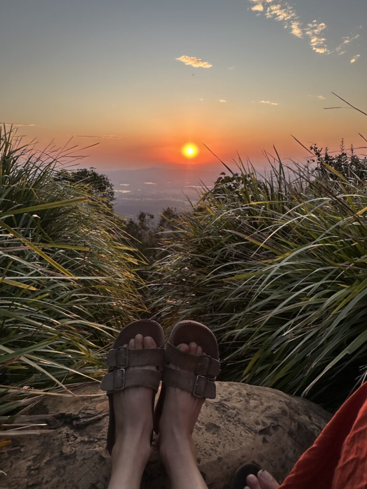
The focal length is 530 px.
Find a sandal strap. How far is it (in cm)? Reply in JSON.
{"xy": [130, 379], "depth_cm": 84.0}
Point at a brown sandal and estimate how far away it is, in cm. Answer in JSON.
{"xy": [133, 359], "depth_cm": 86.5}
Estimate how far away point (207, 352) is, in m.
0.907
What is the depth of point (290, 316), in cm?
94.5
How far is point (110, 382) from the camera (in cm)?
82.3
